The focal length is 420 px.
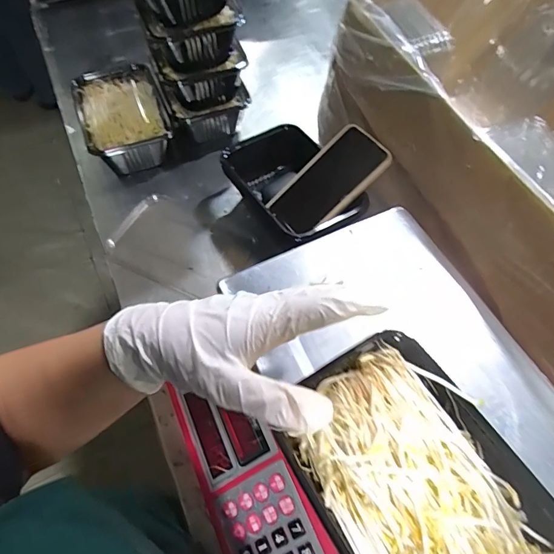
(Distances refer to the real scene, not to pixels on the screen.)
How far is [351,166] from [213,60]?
238 millimetres

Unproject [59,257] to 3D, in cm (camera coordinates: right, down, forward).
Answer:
(-81.5, -7.4, 156.3)

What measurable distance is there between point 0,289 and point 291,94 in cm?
140.4

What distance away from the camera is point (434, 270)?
0.415 metres

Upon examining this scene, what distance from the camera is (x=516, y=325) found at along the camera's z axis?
407 mm

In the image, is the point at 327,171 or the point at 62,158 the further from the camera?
the point at 62,158

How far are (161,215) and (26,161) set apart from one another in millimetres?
1577

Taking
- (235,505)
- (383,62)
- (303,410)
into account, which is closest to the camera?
(303,410)

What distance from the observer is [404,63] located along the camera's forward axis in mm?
439

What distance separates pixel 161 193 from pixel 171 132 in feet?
0.284

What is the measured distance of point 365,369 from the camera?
30.4 cm

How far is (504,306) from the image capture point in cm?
41.3

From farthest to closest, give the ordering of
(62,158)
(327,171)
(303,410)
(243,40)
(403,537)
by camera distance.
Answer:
(62,158) > (243,40) > (327,171) > (403,537) > (303,410)

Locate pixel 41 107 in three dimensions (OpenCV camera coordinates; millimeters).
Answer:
(-1084, -780, 1918)

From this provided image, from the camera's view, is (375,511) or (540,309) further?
(540,309)

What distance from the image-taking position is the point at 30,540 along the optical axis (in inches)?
7.29

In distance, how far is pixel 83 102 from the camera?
62.1 centimetres

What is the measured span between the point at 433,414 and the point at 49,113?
212.2 centimetres

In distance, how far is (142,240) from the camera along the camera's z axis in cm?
56.5

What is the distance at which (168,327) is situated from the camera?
0.799 feet

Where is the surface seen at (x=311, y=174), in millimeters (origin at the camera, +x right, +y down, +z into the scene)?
(44, -130, 531)

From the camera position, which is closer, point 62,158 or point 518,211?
point 518,211

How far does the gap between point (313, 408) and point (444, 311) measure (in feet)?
0.792
